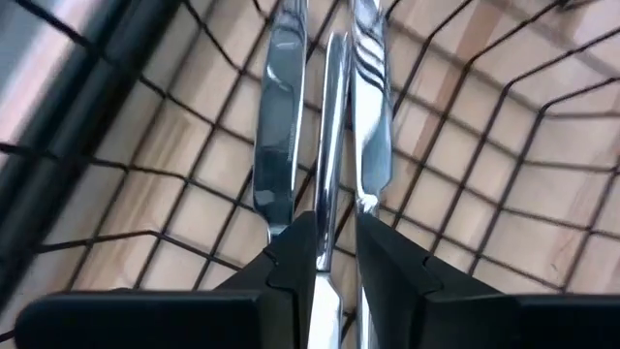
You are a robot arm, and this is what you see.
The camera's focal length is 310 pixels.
the move, not forward, that aims the claw at the silver knife at <281, 108> (cm)?
Answer:
The end effector points straight at the silver knife at <281, 108> after shifting 2.4 centimetres left and 3.7 centimetres up.
Tool tip moves 3 centimetres along its heading. Still short of the silver knife at <281, 108> afterwards?
Answer:
Yes
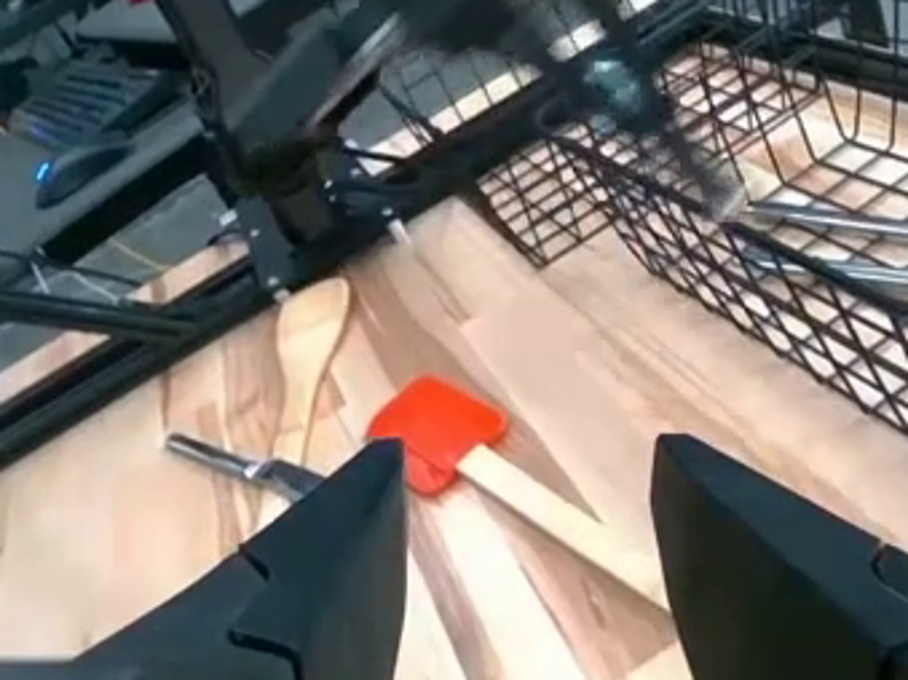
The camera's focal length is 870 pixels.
Tool tip moves 41 centimetres along its heading. Still short of the wooden handle at <507, 483> afterwards?
Answer:
No
